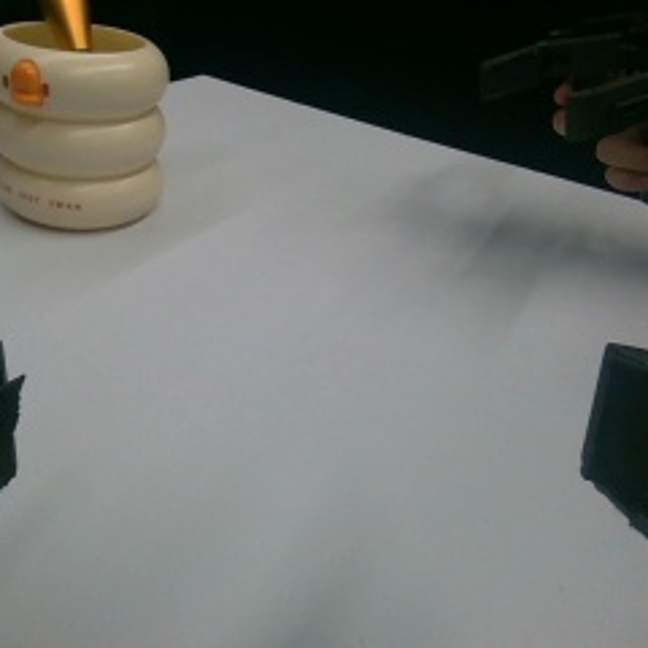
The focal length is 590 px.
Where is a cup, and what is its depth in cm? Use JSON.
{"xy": [76, 122], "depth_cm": 30.7}
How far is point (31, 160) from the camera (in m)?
0.32
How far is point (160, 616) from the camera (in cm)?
17.0
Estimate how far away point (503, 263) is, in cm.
38.7
